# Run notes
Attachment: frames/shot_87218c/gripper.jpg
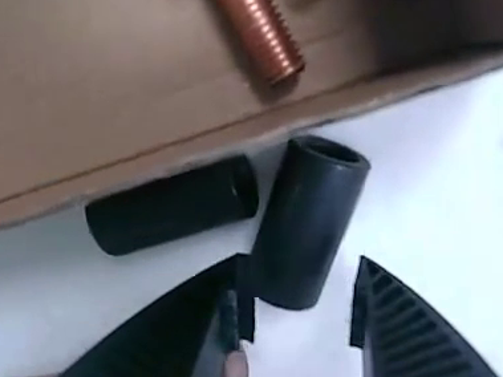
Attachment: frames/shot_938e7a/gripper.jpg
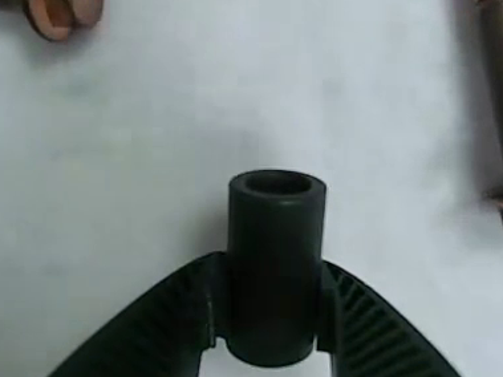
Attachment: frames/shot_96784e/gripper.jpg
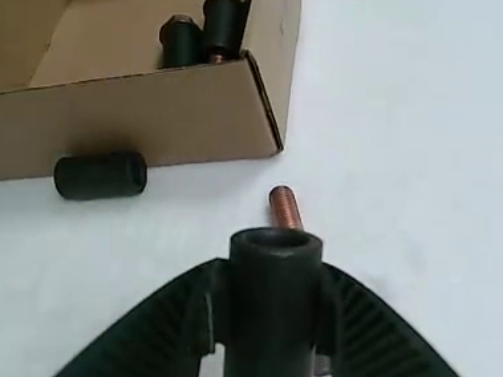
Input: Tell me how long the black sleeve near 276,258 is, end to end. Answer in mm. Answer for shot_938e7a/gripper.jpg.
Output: 41 mm
